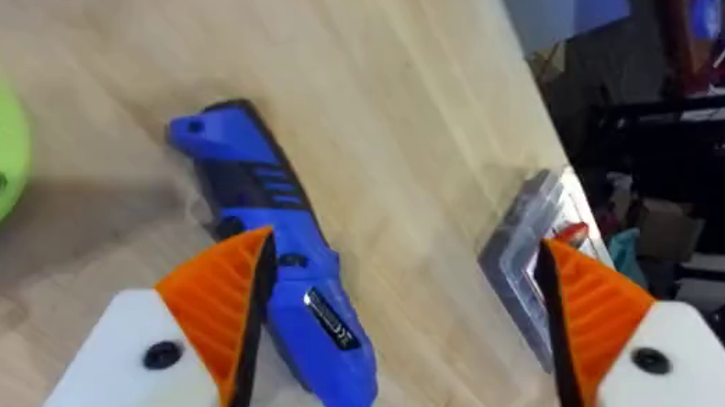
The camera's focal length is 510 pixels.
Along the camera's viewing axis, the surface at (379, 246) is 37.2 cm out.
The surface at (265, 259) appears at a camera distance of 17.1 cm.
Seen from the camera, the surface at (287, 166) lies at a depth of 27.9 cm.
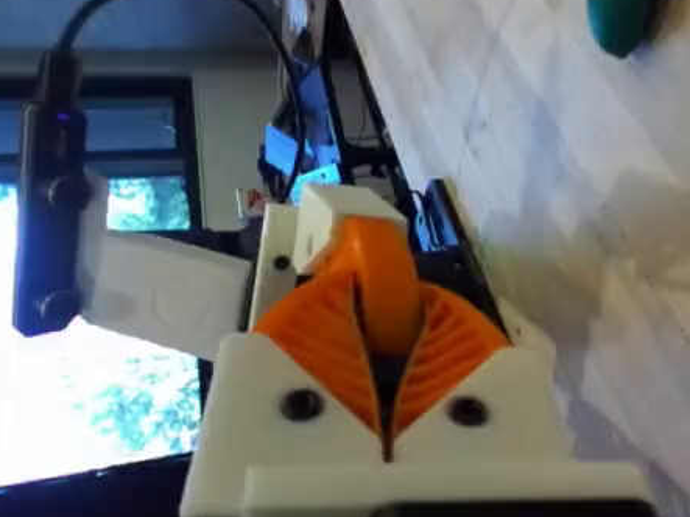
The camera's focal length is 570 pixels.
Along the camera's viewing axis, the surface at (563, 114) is 34.2 cm out.
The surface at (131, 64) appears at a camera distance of 244.4 cm.
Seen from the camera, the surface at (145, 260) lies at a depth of 31.1 cm.
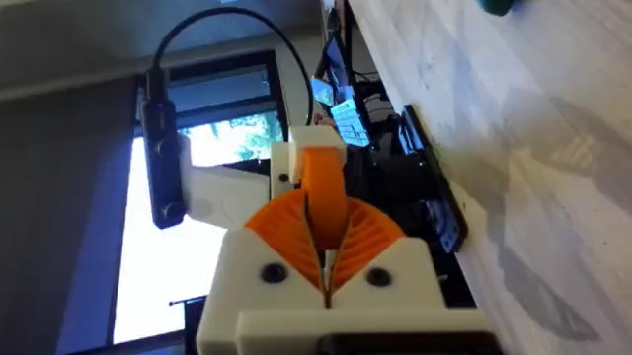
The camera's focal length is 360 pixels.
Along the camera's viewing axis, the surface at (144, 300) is 175.2 cm out.
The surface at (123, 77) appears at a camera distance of 231.8 cm.
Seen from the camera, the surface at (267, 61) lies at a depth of 256.8 cm.
